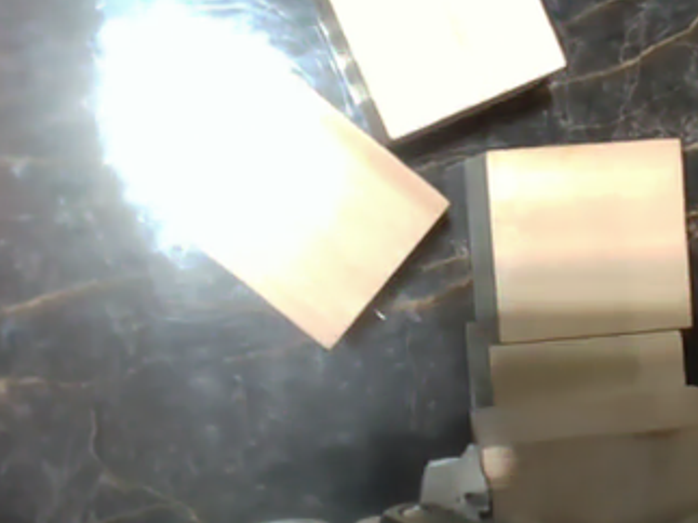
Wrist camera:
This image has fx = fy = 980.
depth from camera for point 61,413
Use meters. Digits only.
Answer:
0.35
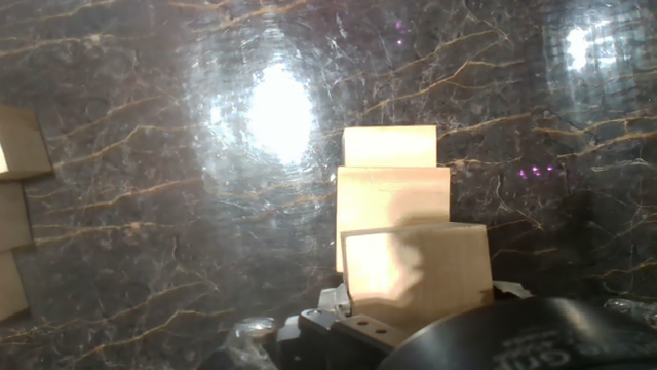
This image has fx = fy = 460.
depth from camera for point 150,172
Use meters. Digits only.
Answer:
0.36
